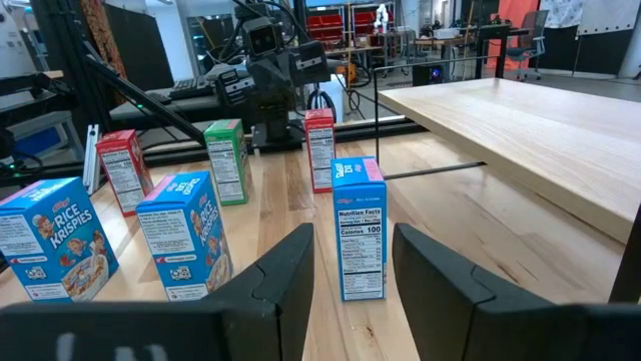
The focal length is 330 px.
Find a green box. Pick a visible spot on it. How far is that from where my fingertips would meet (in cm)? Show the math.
Where the fingertips would meet: at (356, 237), depth ≈ 10.9 cm
Green box: at (223, 134), depth ≈ 47.5 cm
Forward = object depth − fingertip depth = 47.5 − 10.9 = 36.6 cm
Right of the fingertips ≈ -15.8 cm
Down from the fingertips ≈ -8.8 cm
Straight-line distance = √(forward² + right² + down²) = √(36.6² + (-15.8)² + (-8.8)²) = 40.8 cm
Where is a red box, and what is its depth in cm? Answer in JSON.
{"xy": [116, 146], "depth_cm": 48.2}
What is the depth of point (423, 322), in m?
0.080
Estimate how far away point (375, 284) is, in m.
0.303
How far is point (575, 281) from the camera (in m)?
0.300
